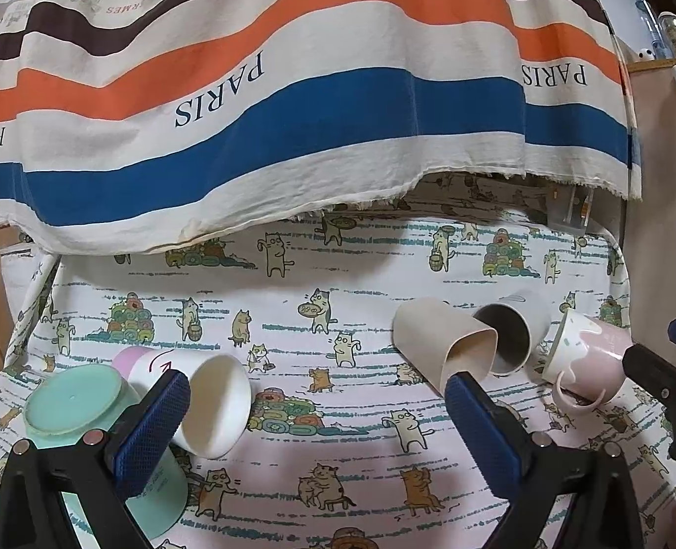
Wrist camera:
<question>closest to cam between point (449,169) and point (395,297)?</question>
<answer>point (449,169)</answer>
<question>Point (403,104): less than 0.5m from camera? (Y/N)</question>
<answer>Y.</answer>
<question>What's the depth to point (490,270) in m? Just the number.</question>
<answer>0.367</answer>
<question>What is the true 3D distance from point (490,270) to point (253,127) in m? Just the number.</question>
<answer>0.329</answer>
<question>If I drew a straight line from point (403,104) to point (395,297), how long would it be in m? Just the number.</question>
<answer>0.218</answer>
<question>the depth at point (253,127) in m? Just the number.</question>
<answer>0.224</answer>
